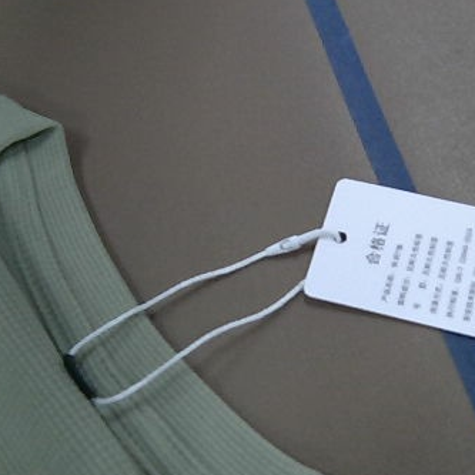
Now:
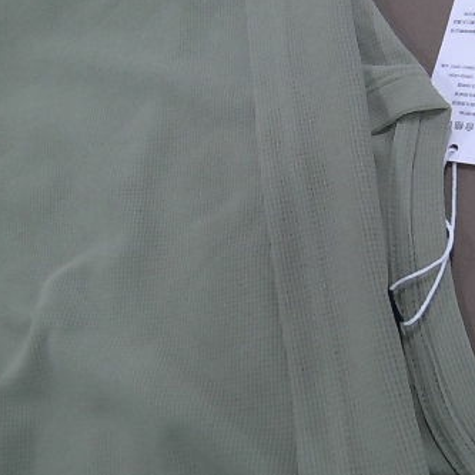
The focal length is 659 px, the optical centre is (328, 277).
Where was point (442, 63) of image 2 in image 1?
out of view
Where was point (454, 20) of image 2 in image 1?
out of view
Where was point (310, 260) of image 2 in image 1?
out of view
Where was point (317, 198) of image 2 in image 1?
out of view
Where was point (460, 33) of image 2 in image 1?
out of view
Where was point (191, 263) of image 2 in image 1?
out of view
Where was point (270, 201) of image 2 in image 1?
out of view
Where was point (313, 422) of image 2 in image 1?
out of view
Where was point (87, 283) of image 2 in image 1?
out of view
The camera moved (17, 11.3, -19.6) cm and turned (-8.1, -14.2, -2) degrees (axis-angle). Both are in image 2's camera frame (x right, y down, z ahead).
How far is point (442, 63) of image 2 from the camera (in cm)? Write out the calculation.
In image 1: out of view, so can't triangulate
Depth: about 30.0 cm
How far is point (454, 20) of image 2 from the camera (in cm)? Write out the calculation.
In image 1: out of view, so can't triangulate
Depth: about 30.4 cm
